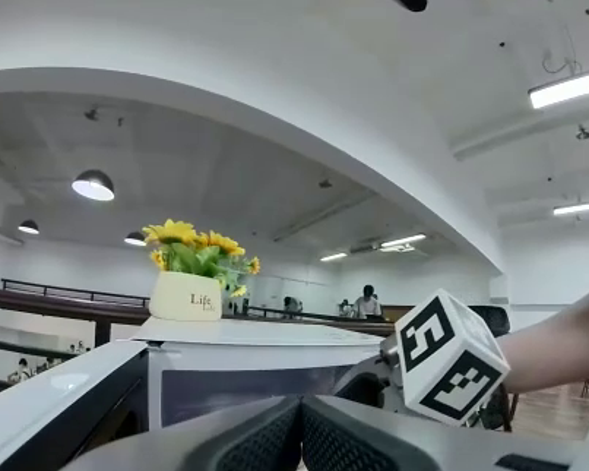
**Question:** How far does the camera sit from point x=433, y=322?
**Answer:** It's about 13.9 centimeters away.

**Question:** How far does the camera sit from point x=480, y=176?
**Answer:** It's about 290.5 centimeters away.

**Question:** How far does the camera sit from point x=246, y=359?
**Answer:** It's about 22.1 centimeters away.

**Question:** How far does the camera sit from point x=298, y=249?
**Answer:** It's about 572.0 centimeters away.

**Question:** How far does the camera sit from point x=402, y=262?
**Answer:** It's about 509.5 centimeters away.

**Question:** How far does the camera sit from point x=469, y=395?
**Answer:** It's about 9.9 centimeters away.

